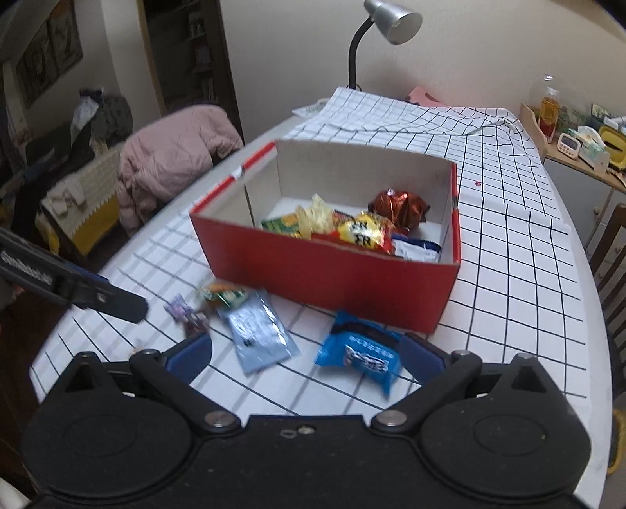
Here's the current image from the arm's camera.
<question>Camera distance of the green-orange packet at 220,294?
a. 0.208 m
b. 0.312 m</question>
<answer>b</answer>
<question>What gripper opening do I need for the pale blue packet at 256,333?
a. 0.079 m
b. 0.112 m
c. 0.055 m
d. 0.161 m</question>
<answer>c</answer>
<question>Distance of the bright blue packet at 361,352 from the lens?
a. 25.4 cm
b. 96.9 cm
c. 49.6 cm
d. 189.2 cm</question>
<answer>a</answer>
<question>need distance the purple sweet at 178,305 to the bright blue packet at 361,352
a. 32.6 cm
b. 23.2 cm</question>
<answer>b</answer>
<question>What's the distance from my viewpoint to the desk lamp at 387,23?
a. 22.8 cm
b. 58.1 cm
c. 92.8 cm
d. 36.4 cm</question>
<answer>b</answer>
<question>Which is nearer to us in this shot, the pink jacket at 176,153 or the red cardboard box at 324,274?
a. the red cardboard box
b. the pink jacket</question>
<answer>a</answer>
